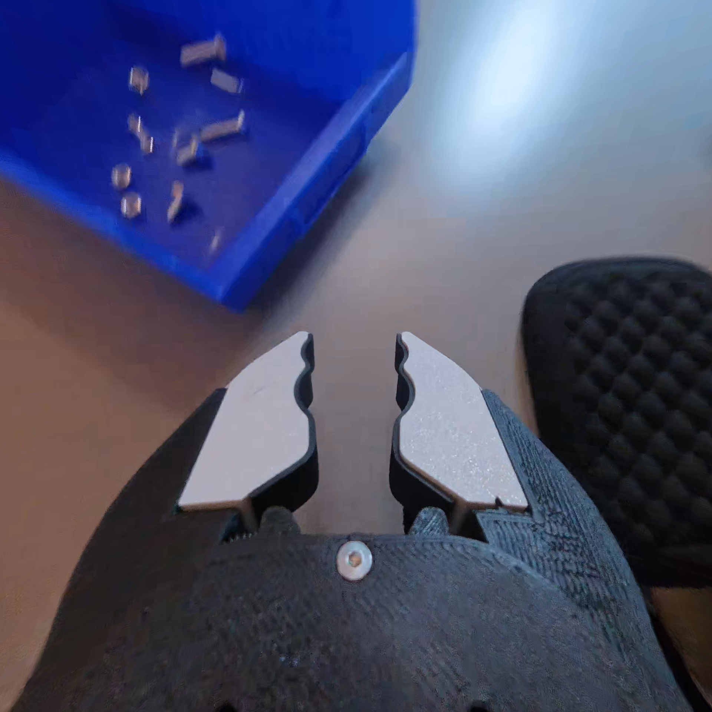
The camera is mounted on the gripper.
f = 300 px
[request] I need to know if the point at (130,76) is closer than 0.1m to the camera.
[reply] no
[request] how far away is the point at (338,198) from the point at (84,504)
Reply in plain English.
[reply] A string stretched from the point at (84,504) to the point at (338,198) would measure 0.252m.
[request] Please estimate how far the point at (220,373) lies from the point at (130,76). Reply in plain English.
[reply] The estimated distance from the point at (130,76) to the point at (220,373) is 0.254m.
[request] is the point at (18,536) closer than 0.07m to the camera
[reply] no
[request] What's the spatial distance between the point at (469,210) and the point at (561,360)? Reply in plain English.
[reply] The straight-line distance between the point at (469,210) and the point at (561,360) is 0.123m.
